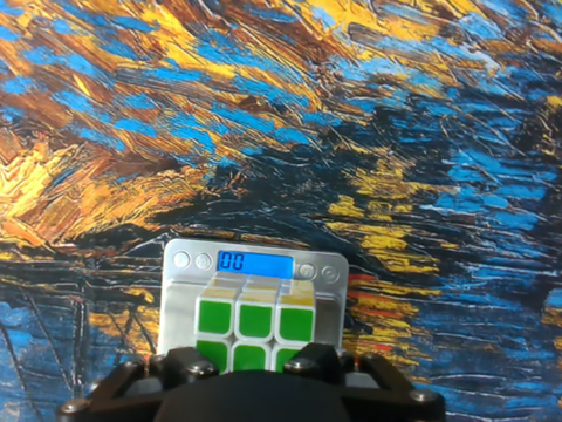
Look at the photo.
Question: Check whether the distance from the camera to the spot at (320, 100) is below 16 centimetres.
Answer: No

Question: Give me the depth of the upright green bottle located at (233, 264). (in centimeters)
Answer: I don't see any upright green bottle in this image.

Question: Give the pixel coordinates of the thin silver-grey scale.
Answer: (255, 269)

Question: Say whether the spot at (198, 253) is located less than 10 centimetres from the camera that shot this.
Answer: No

